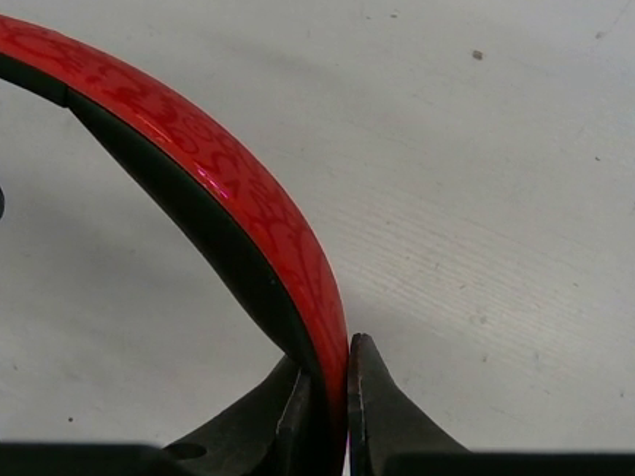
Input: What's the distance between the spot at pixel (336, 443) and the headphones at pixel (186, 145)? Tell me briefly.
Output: Close to 6.5 cm.
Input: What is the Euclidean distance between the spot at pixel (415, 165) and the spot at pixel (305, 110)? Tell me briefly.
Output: About 7.4 cm, straight-line.
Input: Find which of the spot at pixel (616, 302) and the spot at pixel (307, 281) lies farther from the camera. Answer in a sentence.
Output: The spot at pixel (616, 302) lies farther out.
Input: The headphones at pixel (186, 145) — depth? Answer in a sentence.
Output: The depth is 10.4 cm.
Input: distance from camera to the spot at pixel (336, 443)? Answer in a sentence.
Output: The camera is 11.5 cm from the spot at pixel (336, 443).
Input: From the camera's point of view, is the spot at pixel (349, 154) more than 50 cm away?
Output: no
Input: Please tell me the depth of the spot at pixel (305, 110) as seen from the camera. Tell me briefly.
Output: Somewhere near 35.3 cm.
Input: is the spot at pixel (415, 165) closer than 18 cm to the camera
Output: no
